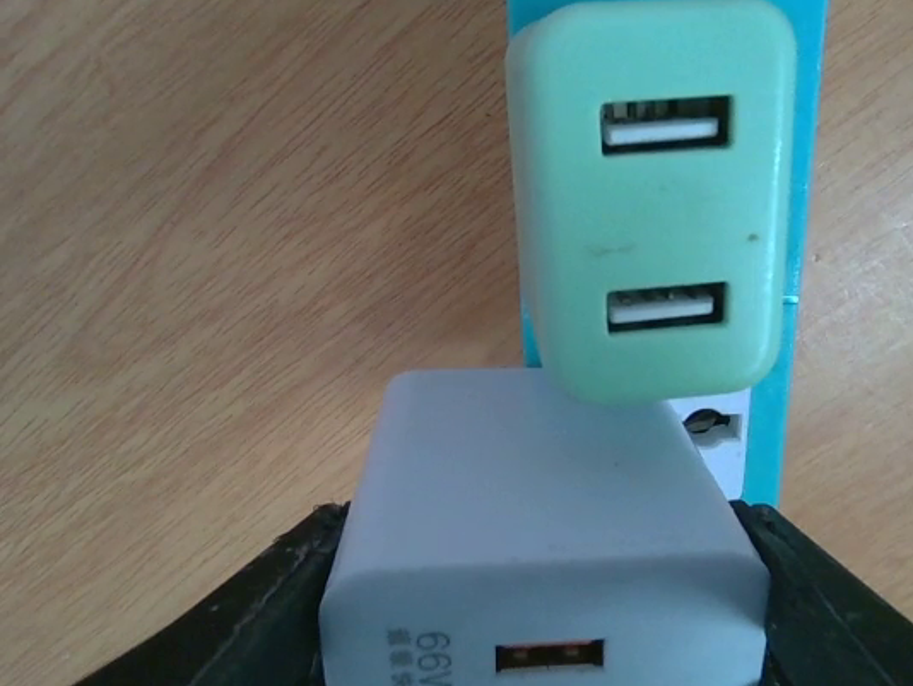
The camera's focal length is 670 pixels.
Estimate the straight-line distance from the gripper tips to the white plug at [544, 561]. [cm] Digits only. 3
